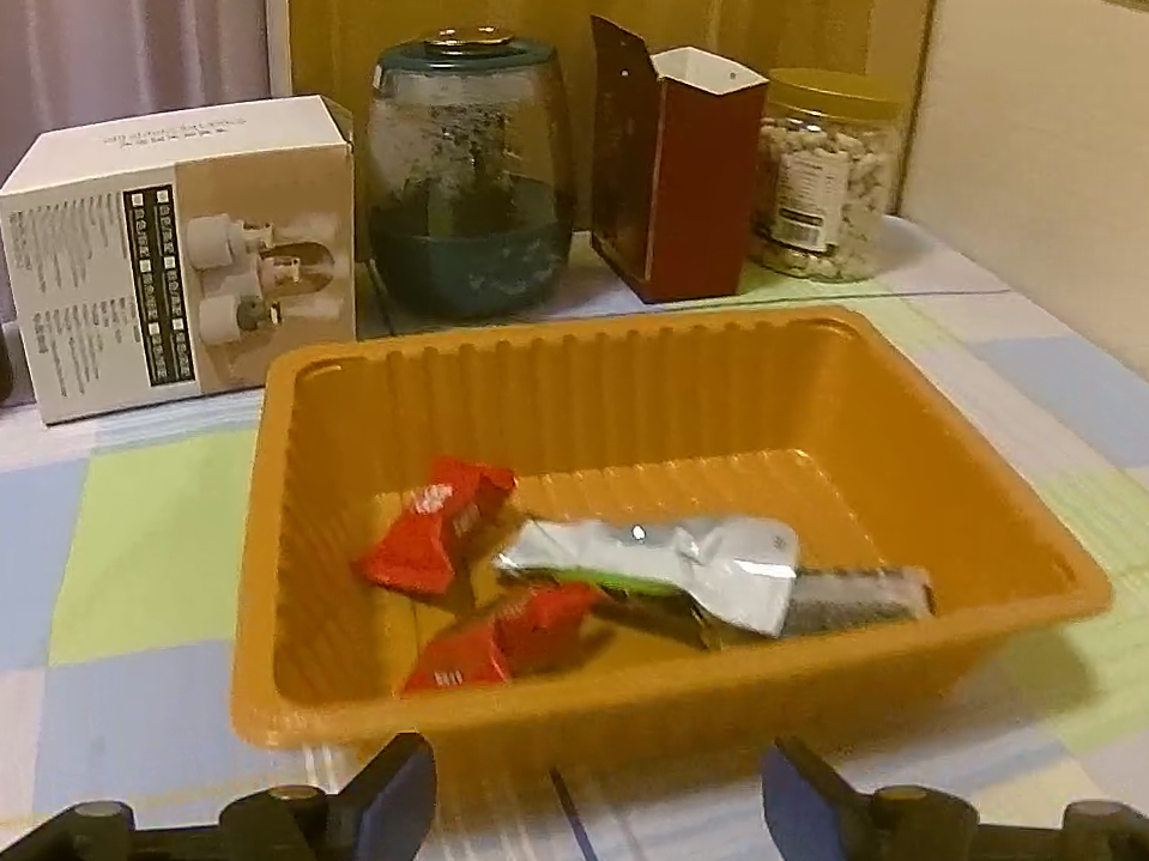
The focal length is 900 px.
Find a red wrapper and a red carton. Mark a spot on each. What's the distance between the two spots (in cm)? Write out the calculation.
Red wrapper: pixel (416, 558), depth: about 33.3 cm
Red carton: pixel (675, 120), depth: about 47.7 cm
Gap across the image: about 27.1 cm
Depth gap = 47.7 - 33.3 = 14.4 cm
Total distance = sqrt(gap across the image^2 + depth gap^2) = sqrt(27.1^2 + 14.4^2) = 30.7 cm
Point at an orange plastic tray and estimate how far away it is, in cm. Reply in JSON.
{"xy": [794, 417], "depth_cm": 42.3}
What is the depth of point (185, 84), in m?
1.112
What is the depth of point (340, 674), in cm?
28.3
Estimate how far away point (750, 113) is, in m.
0.486
